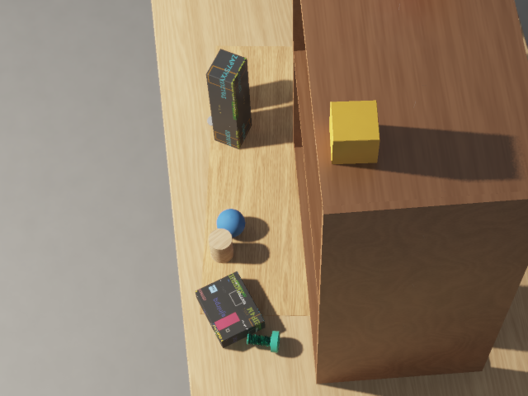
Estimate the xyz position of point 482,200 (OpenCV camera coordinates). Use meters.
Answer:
(0.217, 0.003, 1.117)

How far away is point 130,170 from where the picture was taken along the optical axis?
258.3cm

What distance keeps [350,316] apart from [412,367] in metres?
0.227

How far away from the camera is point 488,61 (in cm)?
119.5

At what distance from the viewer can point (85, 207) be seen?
2.541 m

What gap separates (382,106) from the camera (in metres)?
1.172

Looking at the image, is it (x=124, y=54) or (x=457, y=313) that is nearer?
(x=457, y=313)

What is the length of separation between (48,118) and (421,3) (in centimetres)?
157.7

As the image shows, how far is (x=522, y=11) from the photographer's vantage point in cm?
276.3

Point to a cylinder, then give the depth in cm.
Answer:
(221, 245), 162.8 cm

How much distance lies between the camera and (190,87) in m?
1.816

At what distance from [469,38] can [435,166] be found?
0.164 meters

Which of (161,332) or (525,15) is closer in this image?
(161,332)

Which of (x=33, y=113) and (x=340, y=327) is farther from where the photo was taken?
(x=33, y=113)

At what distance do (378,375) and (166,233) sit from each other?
40.46 inches

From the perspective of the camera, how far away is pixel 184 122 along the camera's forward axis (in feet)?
5.856

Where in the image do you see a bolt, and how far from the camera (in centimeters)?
(266, 341), 158.8 centimeters

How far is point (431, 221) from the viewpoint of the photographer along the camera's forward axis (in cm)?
114.6

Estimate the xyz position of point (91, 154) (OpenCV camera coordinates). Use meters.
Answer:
(-0.398, -0.100, 2.605)
